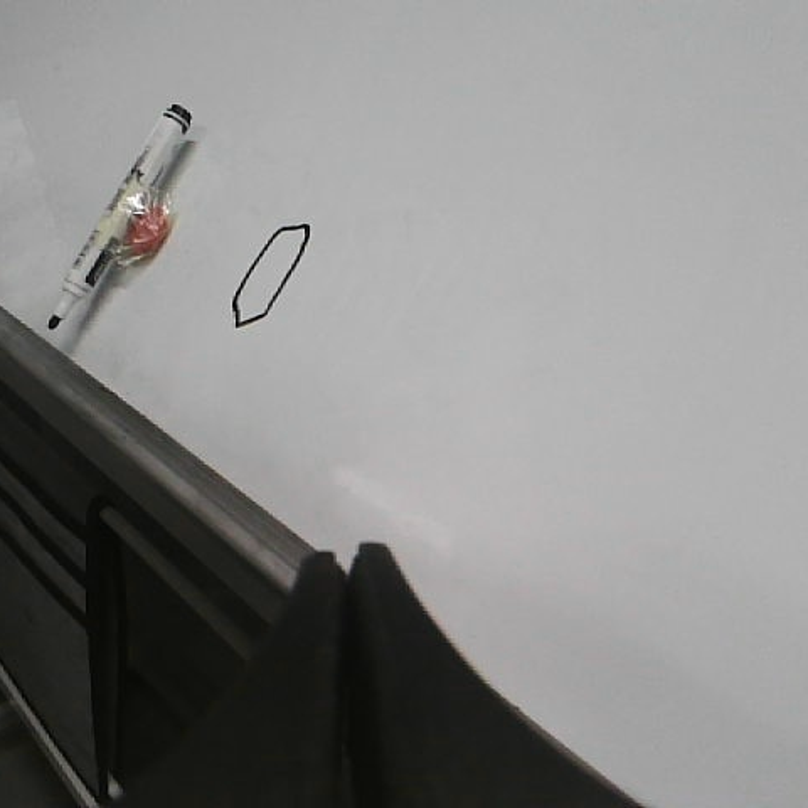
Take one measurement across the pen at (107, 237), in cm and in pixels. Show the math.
Actual size ≈ 13.8 cm
Endpoints: (54, 327), (184, 110)
Apparent size = √((184 − 54)² + (327 − 110)²) = 253 px
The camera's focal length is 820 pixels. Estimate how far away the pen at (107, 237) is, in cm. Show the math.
Distance from the camera = focal length × actual size ÷ apparent size = 820 × 13.8 ÷ 253 = 44.7 cm
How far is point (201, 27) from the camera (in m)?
0.502
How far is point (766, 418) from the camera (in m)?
0.249
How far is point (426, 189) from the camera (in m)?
0.358
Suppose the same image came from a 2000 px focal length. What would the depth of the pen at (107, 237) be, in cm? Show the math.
Distance from the camera = focal length × actual size ÷ apparent size = 2000 × 13.8 ÷ 253 = 109.1 cm
